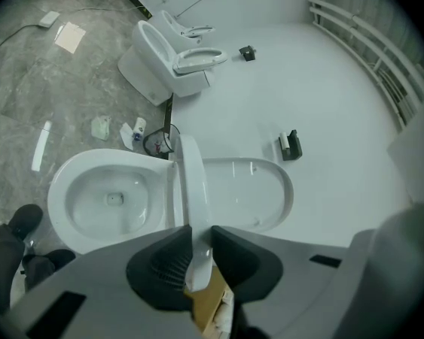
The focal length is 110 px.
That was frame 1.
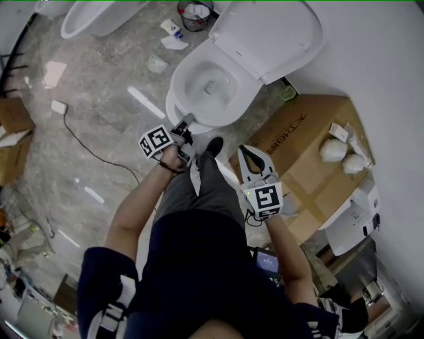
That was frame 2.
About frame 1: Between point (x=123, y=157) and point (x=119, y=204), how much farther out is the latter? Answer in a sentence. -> The additional distance from the camera to point (x=119, y=204), beyond point (x=123, y=157), is 18.9 centimeters.
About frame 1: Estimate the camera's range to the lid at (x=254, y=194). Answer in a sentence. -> The lid at (x=254, y=194) lies at roughly 54.6 centimeters from the camera.
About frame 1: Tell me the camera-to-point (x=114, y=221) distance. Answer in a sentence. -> Relative to the camera, point (x=114, y=221) sits at a depth of 43.6 centimeters.
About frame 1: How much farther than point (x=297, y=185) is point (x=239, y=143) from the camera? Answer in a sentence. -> Compared with point (x=297, y=185), point (x=239, y=143) is farther from the lens by 18.4 centimeters.
